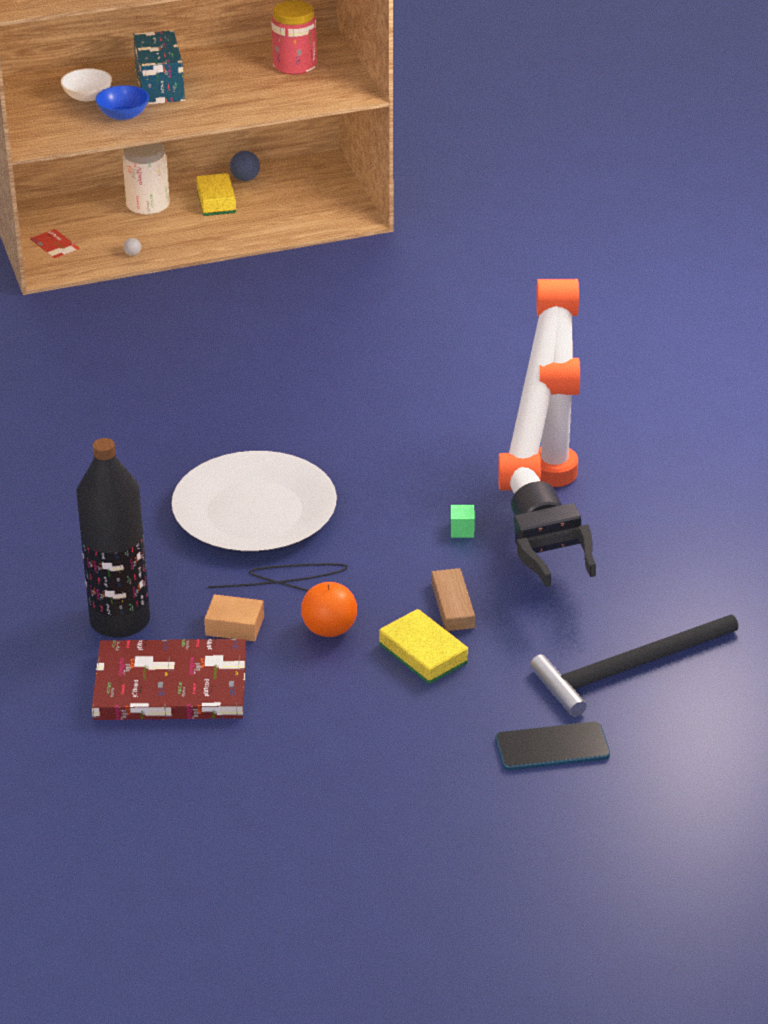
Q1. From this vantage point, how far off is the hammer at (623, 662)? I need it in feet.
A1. Its depth is about 11.0 feet.

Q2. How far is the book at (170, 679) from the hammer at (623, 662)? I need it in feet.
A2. It's about 2.1 feet.

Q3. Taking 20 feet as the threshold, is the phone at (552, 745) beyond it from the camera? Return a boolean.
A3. false

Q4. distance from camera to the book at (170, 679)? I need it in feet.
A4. The camera is 10.9 feet from the book at (170, 679).

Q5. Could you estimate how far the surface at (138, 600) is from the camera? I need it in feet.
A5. Somewhere near 11.2 feet.

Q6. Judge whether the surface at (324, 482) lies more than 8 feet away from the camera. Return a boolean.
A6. true

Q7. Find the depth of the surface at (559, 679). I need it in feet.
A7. About 10.9 feet from the camera.

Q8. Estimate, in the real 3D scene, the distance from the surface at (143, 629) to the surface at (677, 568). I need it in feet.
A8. roughly 2.6 feet

